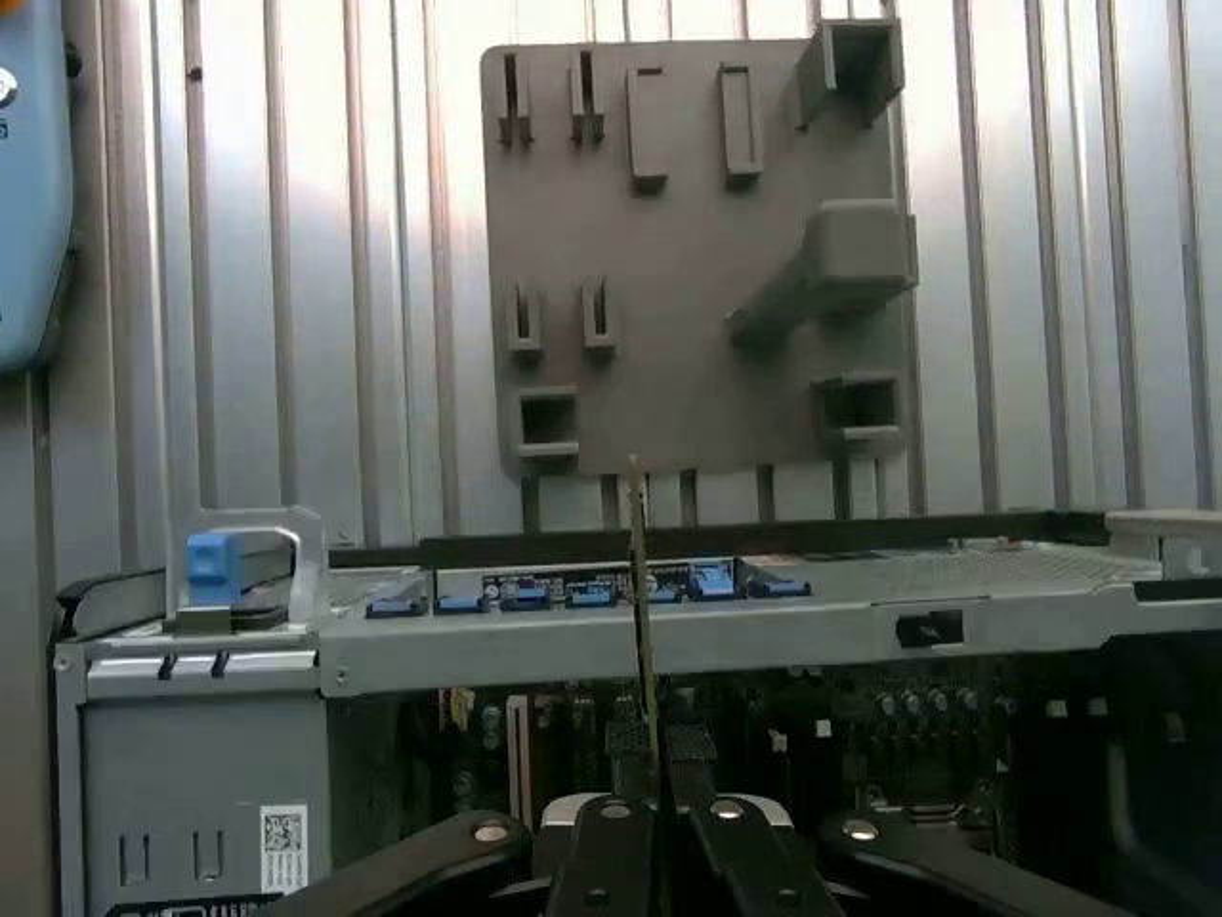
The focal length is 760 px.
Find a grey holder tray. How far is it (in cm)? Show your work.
Pixel: (680, 186)
Opposite edges: (686, 43), (716, 468)
Apparent span = √((716 − 686)² + (468 − 43)²) = 426 px
True span ≈ 21.6 cm
Depth = focal length × true span / apparent span = 760 × 21.6 / 426 = 38.5 cm
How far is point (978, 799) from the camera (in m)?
0.37
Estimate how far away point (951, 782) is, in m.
0.37
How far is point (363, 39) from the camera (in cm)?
38.1
